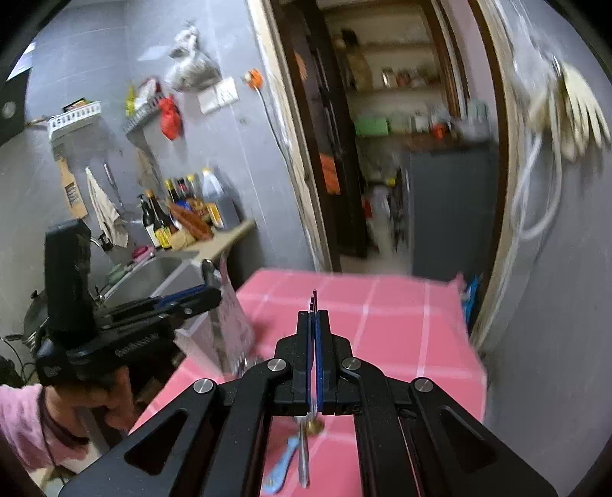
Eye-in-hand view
The z-distance from the camera to pixel x=484, y=388 is twenty centimetres.
Relative to the camera, pixel x=296, y=403 sits at a depth of six centimetres.
The distance from the camera to pixel x=187, y=79 comes out to fifty-three centimetres.
Between pixel x=420, y=241 and pixel x=369, y=71, the one that comes first in depth is pixel x=420, y=241.
Between pixel x=231, y=87 and pixel x=375, y=109, the greater distance from the camera belongs to pixel x=375, y=109.
